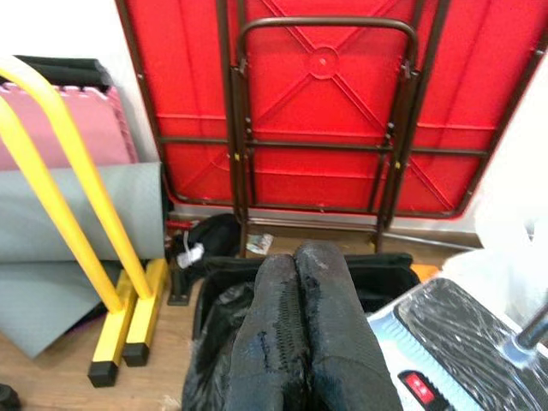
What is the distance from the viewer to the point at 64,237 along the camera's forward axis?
75.9cm

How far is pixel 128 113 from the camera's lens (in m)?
0.966

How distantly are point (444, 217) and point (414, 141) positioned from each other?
10.91 inches

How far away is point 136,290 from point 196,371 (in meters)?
0.481

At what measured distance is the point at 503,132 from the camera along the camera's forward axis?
82.2 cm

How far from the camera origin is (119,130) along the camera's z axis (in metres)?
0.926

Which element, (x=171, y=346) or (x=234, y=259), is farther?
(x=171, y=346)

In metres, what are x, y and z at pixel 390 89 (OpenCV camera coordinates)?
(0.248, -0.257, 0.783)

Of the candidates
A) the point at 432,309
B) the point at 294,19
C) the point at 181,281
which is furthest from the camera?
the point at 181,281

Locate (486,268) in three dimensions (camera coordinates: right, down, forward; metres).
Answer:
(0.559, 0.175, 0.939)

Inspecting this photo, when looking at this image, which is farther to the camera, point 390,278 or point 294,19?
point 390,278

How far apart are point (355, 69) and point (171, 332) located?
849mm

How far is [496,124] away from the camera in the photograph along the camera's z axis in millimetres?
827

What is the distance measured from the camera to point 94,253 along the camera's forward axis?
83.2 centimetres

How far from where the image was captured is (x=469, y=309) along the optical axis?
0.444m

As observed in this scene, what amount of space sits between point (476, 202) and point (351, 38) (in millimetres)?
628

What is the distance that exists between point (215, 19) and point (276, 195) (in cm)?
48.8

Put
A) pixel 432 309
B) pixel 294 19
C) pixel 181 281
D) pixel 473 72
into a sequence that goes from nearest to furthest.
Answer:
1. pixel 432 309
2. pixel 294 19
3. pixel 473 72
4. pixel 181 281

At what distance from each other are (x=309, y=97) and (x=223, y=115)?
0.725ft

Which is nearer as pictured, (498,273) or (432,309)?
(432,309)

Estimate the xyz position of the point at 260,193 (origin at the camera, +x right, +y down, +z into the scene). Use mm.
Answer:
(-55, -29, 1030)

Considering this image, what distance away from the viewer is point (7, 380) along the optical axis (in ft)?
2.947

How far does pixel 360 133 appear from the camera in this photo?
2.831 ft
